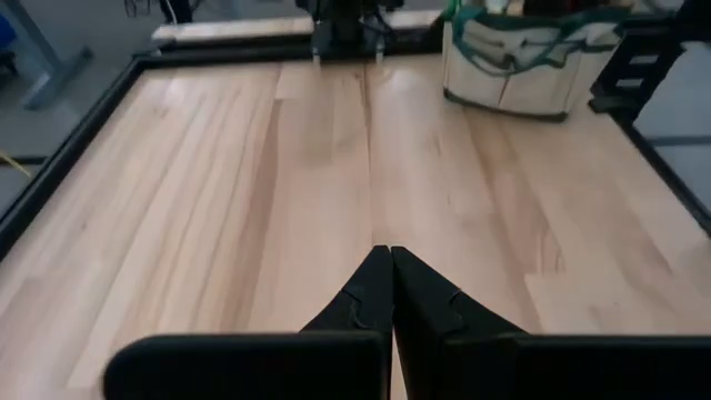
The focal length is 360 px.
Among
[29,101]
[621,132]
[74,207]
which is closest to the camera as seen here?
[74,207]

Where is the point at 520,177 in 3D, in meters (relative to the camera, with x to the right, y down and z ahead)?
(0.190, -0.030, 0.421)

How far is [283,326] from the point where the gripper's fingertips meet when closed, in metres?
0.23

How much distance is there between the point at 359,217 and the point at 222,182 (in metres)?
0.17

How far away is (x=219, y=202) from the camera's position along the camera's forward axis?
0.41m

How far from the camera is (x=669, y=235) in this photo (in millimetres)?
360

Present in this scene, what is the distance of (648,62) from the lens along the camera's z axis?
2.055 ft

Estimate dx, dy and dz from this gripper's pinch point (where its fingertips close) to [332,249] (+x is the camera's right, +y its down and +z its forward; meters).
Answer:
(-0.036, 0.028, 0.256)

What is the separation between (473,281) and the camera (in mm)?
335

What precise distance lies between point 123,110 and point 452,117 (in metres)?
0.50

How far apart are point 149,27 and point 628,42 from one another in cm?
303.0

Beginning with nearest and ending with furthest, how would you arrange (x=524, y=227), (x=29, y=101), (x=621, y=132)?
(x=524, y=227)
(x=621, y=132)
(x=29, y=101)

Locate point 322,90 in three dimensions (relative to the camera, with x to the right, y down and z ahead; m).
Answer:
(-0.056, -0.176, 0.561)

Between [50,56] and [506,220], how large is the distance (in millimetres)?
2912

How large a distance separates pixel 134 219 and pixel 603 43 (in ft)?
1.87

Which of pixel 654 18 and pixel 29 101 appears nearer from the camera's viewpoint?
pixel 654 18

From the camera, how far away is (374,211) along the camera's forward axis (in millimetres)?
396

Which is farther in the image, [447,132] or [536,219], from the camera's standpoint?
[447,132]

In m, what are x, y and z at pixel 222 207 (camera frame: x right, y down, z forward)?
(-0.154, 0.005, 0.409)

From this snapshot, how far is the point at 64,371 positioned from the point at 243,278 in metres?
0.16

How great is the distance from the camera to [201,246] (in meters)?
0.37

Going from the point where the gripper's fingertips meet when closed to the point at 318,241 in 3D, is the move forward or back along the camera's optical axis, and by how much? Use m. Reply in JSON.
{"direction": "forward", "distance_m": 0.263}

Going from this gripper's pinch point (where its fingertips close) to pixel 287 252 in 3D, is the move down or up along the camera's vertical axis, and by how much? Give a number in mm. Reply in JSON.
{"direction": "down", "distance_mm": 31}

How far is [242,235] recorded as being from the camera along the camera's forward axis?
15.04 inches

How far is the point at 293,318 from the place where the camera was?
1.045ft

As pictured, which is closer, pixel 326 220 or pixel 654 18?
pixel 326 220

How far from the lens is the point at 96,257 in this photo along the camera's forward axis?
0.37 m
